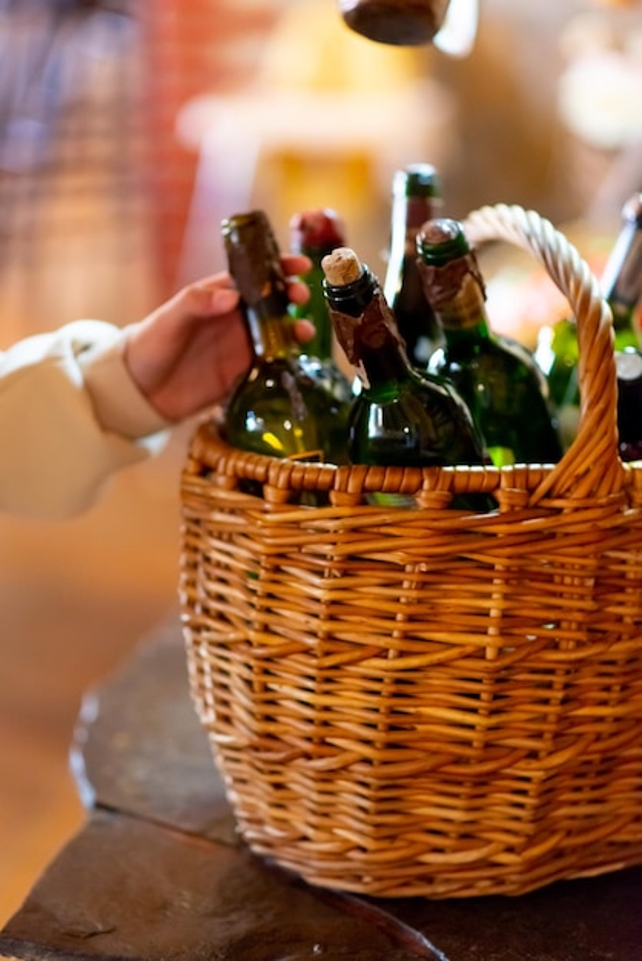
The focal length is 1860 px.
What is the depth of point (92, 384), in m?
1.179
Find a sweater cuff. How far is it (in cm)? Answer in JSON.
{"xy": [117, 393], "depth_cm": 117.8}
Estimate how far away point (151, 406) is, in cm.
118.8
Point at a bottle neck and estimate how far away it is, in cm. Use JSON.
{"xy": [260, 283], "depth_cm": 108.9}
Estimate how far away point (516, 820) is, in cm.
103.0
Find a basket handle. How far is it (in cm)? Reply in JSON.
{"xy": [593, 349], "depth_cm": 97.2}
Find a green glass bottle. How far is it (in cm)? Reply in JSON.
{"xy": [483, 353], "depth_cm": 108.7}
